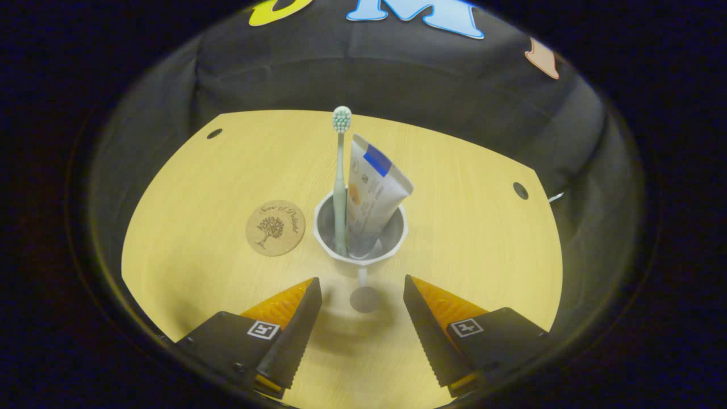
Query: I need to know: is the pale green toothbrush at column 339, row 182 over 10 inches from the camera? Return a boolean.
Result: false
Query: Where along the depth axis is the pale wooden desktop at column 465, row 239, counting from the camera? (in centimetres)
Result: 24.1 centimetres
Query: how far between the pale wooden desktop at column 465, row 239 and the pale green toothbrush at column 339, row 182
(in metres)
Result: 0.213 metres
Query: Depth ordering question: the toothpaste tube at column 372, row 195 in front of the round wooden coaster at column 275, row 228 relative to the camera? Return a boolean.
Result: true
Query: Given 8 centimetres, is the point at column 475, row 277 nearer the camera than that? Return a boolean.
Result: false
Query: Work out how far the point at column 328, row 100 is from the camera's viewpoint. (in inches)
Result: 18.5 inches
